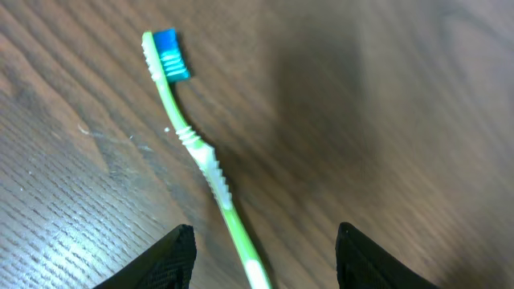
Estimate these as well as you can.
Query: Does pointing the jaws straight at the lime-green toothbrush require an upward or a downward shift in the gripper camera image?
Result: up
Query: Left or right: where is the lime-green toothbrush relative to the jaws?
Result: left
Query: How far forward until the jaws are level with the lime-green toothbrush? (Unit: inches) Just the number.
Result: 3
